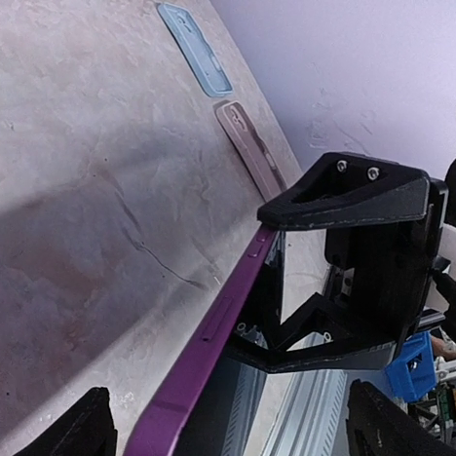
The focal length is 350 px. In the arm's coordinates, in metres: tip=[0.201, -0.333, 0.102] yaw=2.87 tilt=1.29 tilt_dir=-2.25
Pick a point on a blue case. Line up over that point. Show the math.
Blue case: at (200, 56)
Spot straight below the gripper: (69, 410)
Error right in the picture ≈ 0.051 m
Error up in the picture ≈ 0.406 m
Picture right, in the arm's axes = (cos(yaw), sin(yaw)) = (cos(2.87), sin(2.87)) = (-0.963, 0.268)
Picture up, in the arm's axes = (-sin(yaw), cos(yaw)) = (-0.268, -0.963)
Move = error right * picture right + error up * picture up = 0.051 * (-0.963, 0.268) + 0.406 * (-0.268, -0.963) = (-0.158, -0.377) m
New position = tip + move = (0.201, -0.333) + (-0.158, -0.377) = (0.043, -0.710) m
Length of the move = sqrt((-0.158)^2 + (-0.377)^2) = 0.409 m
Lined up to begin with (within 0.02 m)? 0.409 >= 0.02, so no
